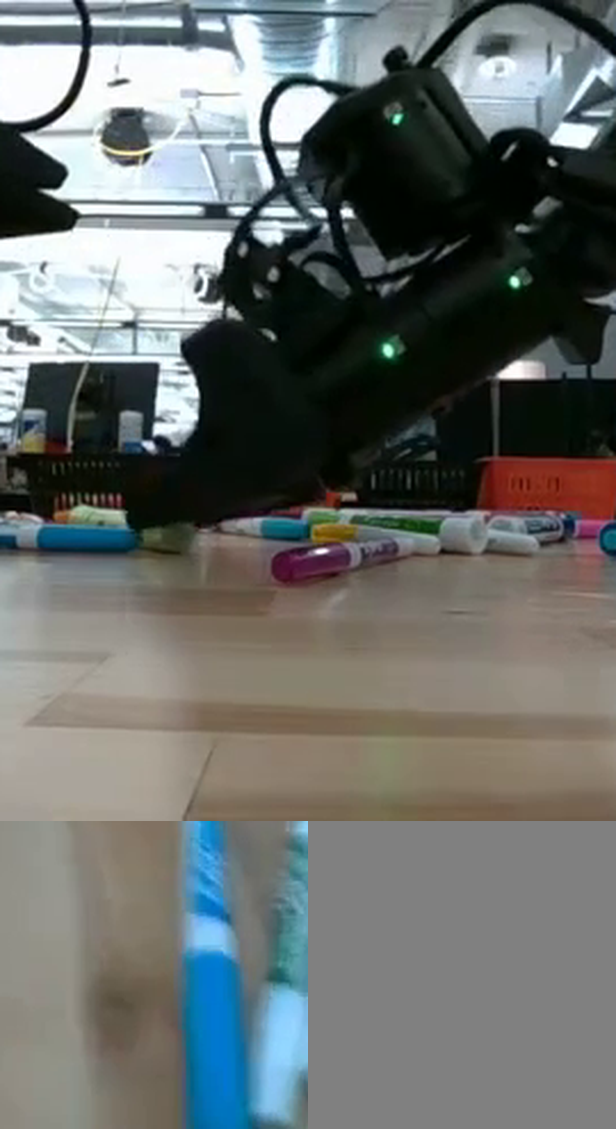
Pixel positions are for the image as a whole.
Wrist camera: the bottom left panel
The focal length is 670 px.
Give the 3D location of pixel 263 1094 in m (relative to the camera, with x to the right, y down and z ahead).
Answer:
(0.020, 0.022, 0.121)

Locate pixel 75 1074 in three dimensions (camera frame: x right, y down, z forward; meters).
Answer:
(-0.016, 0.021, 0.139)

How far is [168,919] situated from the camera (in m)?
0.167

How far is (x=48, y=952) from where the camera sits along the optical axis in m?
0.165

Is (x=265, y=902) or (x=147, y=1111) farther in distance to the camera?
(x=265, y=902)

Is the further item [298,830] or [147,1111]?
[298,830]

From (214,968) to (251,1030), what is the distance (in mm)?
15

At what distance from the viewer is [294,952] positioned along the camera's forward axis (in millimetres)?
142

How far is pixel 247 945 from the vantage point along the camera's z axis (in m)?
0.157

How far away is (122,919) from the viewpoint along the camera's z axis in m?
0.169

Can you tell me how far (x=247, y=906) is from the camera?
16.6cm

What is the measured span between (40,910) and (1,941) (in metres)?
0.013

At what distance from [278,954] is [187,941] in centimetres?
2.0

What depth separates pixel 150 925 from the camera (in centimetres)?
16.7

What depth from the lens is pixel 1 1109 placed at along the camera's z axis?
5.35 inches

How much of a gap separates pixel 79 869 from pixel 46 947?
0.096 feet
